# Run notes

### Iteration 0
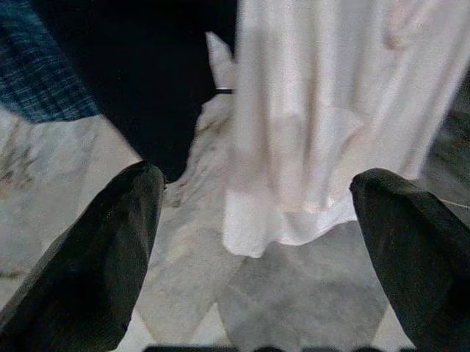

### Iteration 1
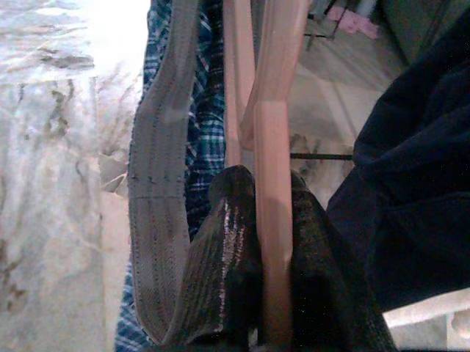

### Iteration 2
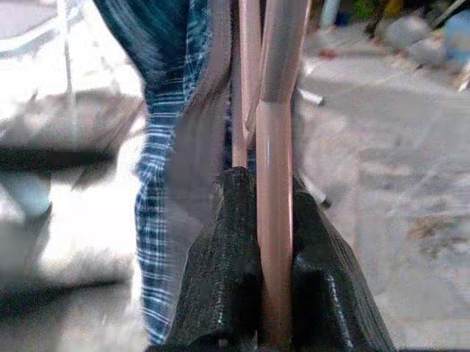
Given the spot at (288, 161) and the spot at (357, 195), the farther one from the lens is the spot at (357, 195).
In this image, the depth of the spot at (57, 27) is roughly 34.2 inches.
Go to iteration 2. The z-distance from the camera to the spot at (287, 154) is 2.4 inches.
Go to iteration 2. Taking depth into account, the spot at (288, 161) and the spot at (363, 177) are 42.7 inches apart.
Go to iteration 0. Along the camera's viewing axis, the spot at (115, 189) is 3.0 inches out.
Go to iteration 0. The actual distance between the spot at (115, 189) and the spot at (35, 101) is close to 15.1 inches.
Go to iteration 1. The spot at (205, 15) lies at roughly 6.3 inches from the camera.
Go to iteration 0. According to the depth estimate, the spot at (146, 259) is 3.3 inches from the camera.
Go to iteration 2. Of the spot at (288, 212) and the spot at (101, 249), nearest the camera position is the spot at (288, 212).
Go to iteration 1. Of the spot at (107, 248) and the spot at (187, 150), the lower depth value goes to the spot at (187, 150).
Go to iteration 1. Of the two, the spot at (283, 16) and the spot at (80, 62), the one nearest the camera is the spot at (283, 16).
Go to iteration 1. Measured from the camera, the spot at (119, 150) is 34.7 inches away.
